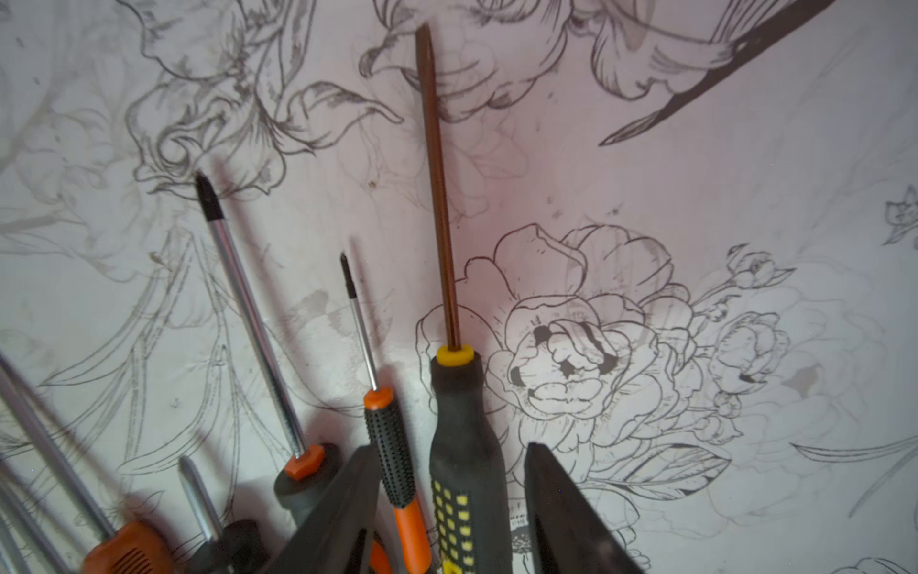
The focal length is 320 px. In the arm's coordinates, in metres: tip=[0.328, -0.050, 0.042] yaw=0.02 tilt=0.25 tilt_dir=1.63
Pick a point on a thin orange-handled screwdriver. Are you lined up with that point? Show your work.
Thin orange-handled screwdriver: at (393, 447)
Where the gripper would land: (453, 430)
Error right in the picture ≈ -0.023 m
Error up in the picture ≈ -0.015 m
Picture right, in the arm's axes = (cos(yaw), sin(yaw)) = (cos(0.02), sin(0.02)) = (1.000, 0.020)
Picture up, in the arm's axes = (-sin(yaw), cos(yaw)) = (-0.020, 1.000)
Move = error right × picture right + error up × picture up = -0.023 × (1.000, 0.020) + (-0.015) × (-0.020, 1.000) = (-0.023, -0.015) m
New position = tip + move = (0.328, -0.050) + (-0.023, -0.015) = (0.305, -0.065) m
Distance to move = √((-0.023)² + (-0.015)²) = 0.027 m
Lined up (within 0.02 m)? 0.027 ≥ 0.02, so no
